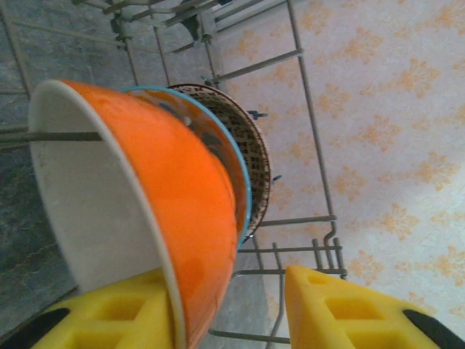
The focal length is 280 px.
How big a vertical shift, in the gripper's frame, aims the gripper at the blue-rimmed bowl located at column 243, row 185? Use mm. Roughly is fine. -> Up by 4 mm
Give the horizontal offset in the image from the fingertips to the blue-rimmed bowl located at column 243, row 185. Use mm. Roughly is fine. -> Right by 4 mm
Please report the distance between the lens and the blue-rimmed bowl located at column 243, row 185. Use mm. Roughly is fine. -> 143 mm
